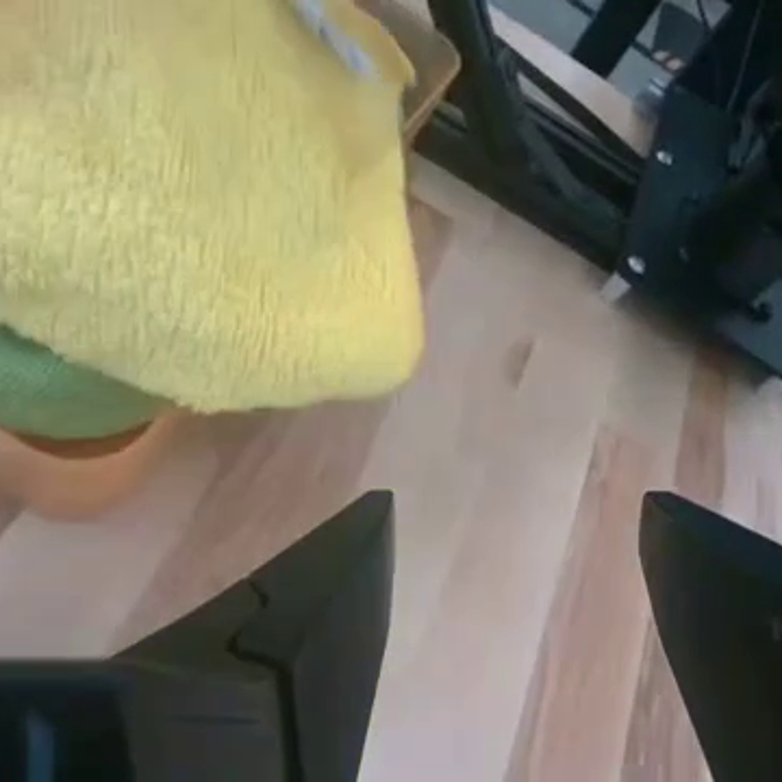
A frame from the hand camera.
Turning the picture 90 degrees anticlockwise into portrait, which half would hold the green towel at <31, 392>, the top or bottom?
Bottom.
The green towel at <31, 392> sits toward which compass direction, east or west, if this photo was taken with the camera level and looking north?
West.
